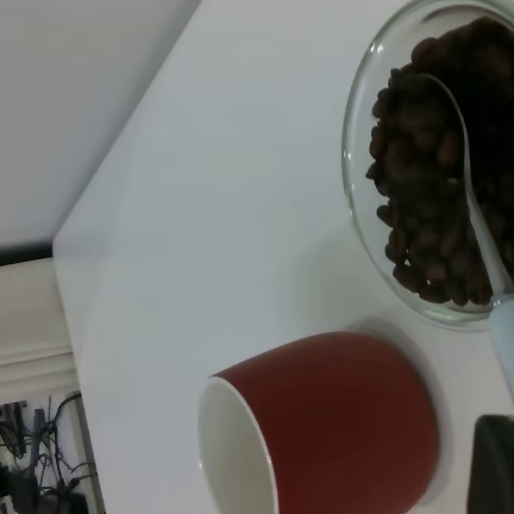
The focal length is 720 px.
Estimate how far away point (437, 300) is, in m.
0.205
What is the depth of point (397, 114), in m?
0.212
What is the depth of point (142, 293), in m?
0.655
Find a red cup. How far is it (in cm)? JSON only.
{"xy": [319, 430], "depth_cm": 29.5}
